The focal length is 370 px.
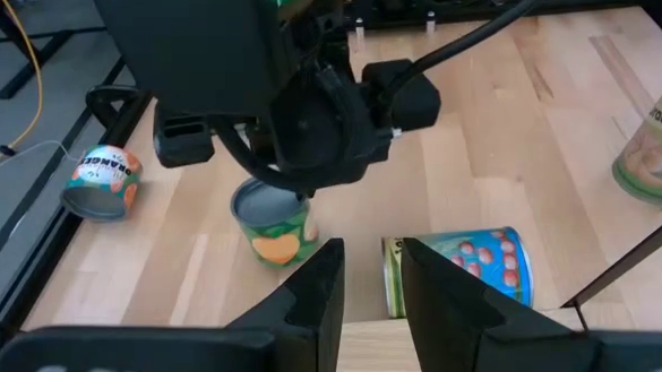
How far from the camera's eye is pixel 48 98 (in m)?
2.229

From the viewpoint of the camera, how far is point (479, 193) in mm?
360

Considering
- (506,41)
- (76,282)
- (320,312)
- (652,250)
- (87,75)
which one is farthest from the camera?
(87,75)

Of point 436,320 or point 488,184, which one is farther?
point 488,184

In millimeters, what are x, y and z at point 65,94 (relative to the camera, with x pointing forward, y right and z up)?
(2240, -1618, 558)

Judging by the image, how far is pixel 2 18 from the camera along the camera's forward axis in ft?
7.157

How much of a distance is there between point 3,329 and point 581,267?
0.455 m

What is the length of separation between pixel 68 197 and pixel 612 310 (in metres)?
0.502

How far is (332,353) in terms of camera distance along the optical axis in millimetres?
76

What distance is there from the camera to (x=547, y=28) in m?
0.514

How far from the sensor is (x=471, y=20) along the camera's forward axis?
550 millimetres

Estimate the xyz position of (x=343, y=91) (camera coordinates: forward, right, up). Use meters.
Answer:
(0.182, 0.006, 0.047)

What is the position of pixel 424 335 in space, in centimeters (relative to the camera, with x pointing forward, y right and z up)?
(8.3, 2.1, -3.4)

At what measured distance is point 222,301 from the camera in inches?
12.97

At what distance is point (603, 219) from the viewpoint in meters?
0.324

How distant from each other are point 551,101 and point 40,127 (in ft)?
8.213

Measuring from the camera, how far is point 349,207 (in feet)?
1.224

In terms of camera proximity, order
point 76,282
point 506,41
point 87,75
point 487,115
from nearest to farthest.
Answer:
point 76,282, point 487,115, point 506,41, point 87,75

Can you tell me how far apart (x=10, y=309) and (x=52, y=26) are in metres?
3.415

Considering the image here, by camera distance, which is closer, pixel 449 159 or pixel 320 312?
pixel 320 312

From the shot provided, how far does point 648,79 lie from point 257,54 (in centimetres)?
51.4

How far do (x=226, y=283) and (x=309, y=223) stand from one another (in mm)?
101

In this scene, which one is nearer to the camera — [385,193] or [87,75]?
[385,193]
